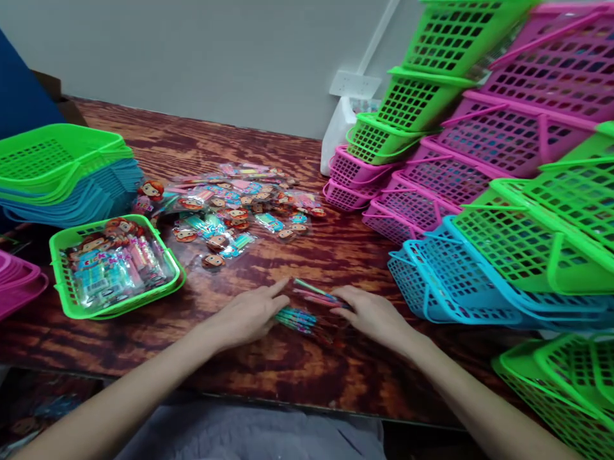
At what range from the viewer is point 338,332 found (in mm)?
378

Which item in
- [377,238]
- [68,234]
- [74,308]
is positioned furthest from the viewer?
[377,238]

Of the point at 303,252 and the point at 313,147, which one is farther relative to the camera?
the point at 313,147

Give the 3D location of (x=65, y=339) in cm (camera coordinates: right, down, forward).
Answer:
(-36.6, 22.5, 23.6)

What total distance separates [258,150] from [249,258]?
0.666 metres

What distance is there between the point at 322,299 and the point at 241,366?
0.187m

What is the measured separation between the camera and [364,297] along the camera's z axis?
34.0 cm

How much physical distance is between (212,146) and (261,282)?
0.755 metres

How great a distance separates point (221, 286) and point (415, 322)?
0.402 meters

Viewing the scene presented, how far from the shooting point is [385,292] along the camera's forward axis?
486 mm

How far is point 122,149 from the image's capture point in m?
0.310

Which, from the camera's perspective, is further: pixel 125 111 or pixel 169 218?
pixel 125 111

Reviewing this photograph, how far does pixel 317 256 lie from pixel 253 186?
1.047 ft

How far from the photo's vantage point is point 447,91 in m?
0.371

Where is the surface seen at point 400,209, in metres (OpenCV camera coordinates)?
(0.224, -0.066, 0.553)

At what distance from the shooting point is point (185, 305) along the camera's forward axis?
1.067 ft

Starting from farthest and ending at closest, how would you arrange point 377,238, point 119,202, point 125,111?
point 125,111, point 377,238, point 119,202

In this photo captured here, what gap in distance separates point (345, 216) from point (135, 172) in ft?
1.866

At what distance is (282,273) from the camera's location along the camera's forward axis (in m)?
0.431

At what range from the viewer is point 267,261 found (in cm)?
44.0

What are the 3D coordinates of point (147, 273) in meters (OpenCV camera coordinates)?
(-0.246, 0.091, 0.267)

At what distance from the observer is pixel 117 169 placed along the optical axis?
0.313 m

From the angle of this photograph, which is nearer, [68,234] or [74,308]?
[74,308]
